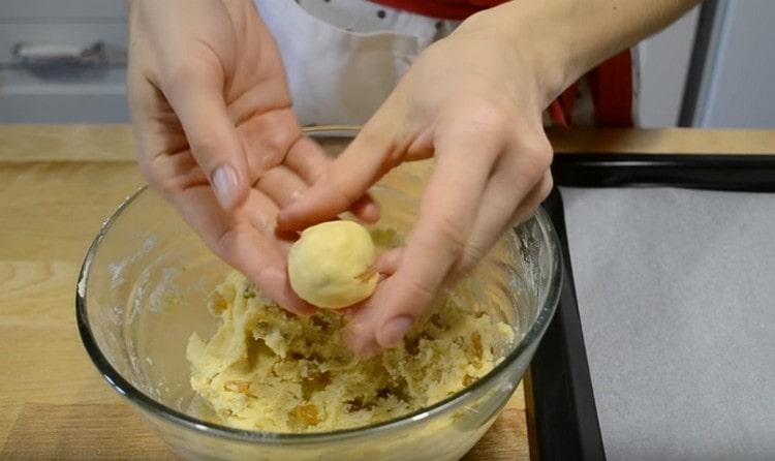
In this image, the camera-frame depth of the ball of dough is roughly 53.5 cm.
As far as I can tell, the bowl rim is 47.8 cm from the camera.
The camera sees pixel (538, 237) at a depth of 57.7 cm.
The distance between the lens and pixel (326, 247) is 54.3 cm.
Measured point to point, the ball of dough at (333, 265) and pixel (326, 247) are 1.2 cm apart.
